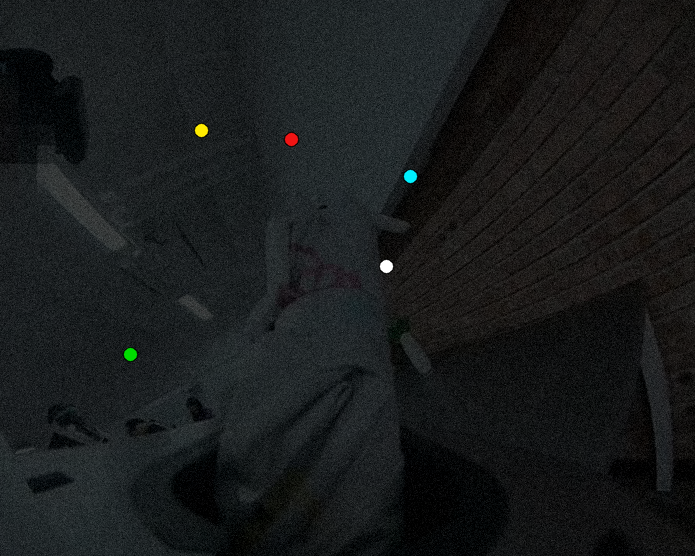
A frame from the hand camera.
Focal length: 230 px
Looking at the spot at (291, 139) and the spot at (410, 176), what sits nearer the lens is the spot at (410, 176).
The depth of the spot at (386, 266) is 1.35 metres.
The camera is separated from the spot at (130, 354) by 3.80 metres.
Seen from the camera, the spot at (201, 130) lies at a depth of 1.62 metres.
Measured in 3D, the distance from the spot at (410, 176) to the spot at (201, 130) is 1.89 metres.
